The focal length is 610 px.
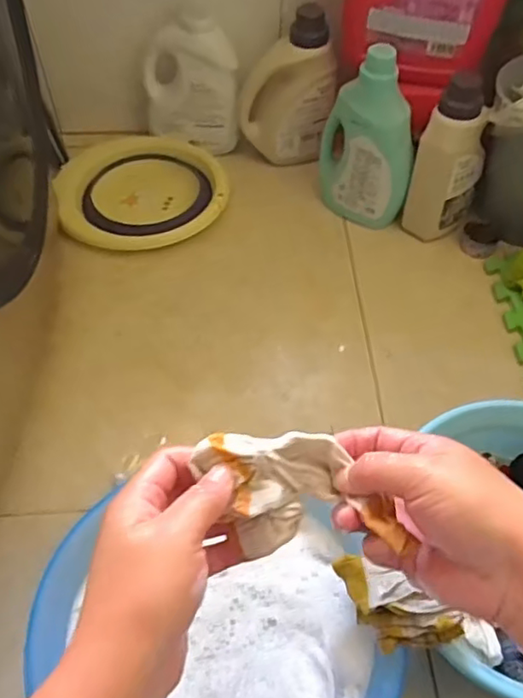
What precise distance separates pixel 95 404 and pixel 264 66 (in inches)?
27.64

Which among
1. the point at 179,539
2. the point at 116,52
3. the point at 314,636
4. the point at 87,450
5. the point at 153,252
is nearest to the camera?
the point at 179,539

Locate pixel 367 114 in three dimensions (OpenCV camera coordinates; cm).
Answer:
(17.0, -37.5, 99.6)

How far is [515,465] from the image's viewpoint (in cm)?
78.2

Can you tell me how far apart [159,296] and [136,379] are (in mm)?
185

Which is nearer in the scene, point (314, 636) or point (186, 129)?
point (314, 636)

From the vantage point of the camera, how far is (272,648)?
2.060ft

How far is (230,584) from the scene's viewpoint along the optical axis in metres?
0.669

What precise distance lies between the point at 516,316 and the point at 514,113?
0.313 m

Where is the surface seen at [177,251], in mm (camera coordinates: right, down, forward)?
(-151, -174, 1111)

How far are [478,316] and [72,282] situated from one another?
0.687 m

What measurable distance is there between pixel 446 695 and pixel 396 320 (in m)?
0.566

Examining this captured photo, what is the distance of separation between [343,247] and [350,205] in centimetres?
8.5

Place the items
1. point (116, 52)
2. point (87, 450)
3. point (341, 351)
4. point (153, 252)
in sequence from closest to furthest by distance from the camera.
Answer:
point (87, 450), point (341, 351), point (153, 252), point (116, 52)

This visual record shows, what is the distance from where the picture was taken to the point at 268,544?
31.2cm

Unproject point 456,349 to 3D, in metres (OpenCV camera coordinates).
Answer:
(0.316, 0.001, 0.986)

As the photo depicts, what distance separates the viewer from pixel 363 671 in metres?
0.610

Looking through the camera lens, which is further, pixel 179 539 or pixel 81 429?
pixel 81 429

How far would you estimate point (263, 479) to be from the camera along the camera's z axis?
315mm

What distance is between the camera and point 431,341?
997 millimetres

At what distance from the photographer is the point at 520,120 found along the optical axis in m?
0.918

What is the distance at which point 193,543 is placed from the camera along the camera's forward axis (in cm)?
26.7

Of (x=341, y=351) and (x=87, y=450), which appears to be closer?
(x=87, y=450)
